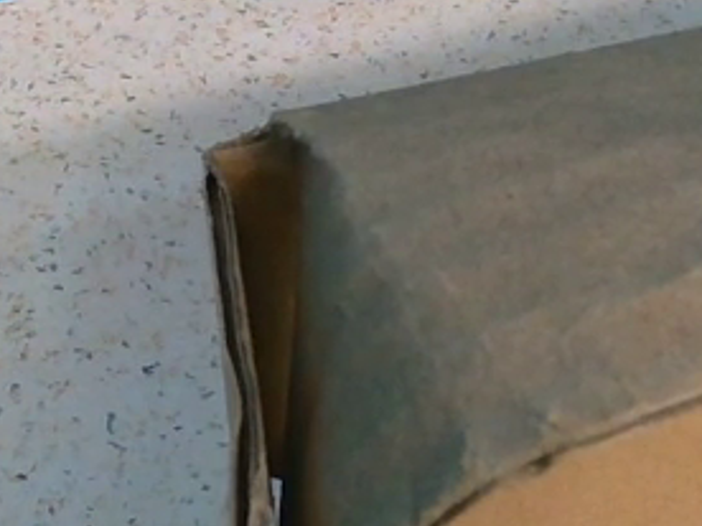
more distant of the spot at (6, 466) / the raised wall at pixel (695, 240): The spot at (6, 466)
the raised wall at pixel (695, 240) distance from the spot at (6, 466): 0.209 meters
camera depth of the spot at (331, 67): 0.340 meters
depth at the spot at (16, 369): 0.264 meters
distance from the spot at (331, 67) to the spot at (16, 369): 0.148 meters
